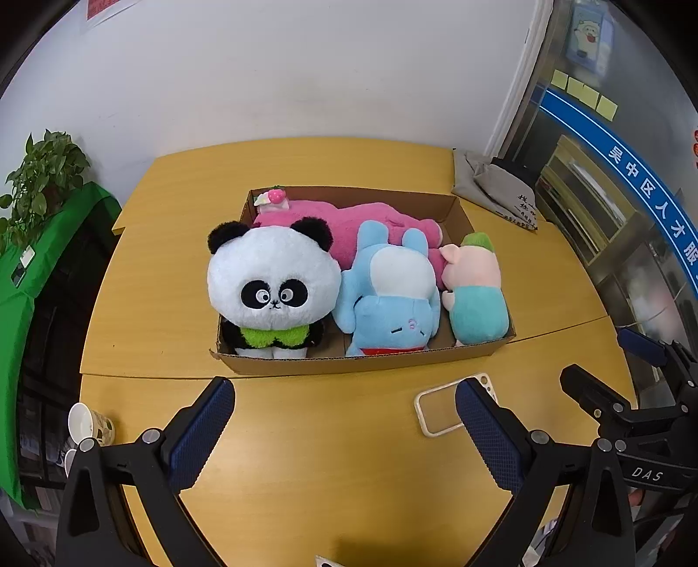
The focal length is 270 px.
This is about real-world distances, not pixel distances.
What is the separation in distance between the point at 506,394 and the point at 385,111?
0.906m

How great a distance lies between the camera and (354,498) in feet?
0.978

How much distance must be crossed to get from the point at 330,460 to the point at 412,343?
0.199m

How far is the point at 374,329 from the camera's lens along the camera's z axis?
348 mm

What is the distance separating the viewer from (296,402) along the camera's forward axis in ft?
1.201

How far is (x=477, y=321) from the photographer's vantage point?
36.5cm

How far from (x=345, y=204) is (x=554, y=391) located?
1.931 ft

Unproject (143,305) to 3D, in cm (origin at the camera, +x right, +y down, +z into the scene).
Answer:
(-38.7, 1.0, 40.7)

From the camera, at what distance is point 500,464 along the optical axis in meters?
0.066

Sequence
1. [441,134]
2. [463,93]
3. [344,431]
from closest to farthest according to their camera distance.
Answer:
[344,431]
[463,93]
[441,134]

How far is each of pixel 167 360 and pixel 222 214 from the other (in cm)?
35.3

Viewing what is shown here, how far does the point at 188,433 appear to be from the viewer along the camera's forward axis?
0.069 metres

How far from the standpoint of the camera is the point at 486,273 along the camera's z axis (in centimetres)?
37.7

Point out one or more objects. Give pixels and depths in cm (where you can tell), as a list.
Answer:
- panda (273, 284): 28.1 cm
- long pink toy (349, 223): 41.4 cm
- clear phone case (441, 412)
- pink-and-teal pig (476, 292): 37.6 cm
- grey folded bag (497, 190): 68.7 cm
- shallow cardboard box (349, 364): 35.6 cm

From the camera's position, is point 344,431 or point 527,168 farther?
point 527,168

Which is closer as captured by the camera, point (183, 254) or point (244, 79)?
point (183, 254)

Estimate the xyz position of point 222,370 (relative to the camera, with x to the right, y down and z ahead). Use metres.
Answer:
(-0.191, 0.109, 0.374)

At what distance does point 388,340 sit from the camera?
344mm
